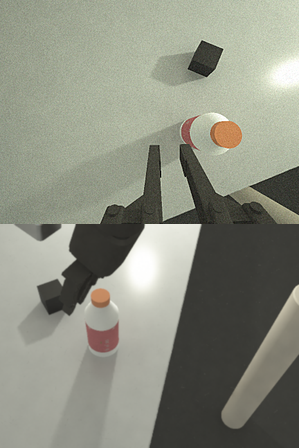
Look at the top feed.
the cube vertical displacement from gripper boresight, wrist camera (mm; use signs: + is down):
-77
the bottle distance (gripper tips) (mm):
82
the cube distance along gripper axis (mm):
188
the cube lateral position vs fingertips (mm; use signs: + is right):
82
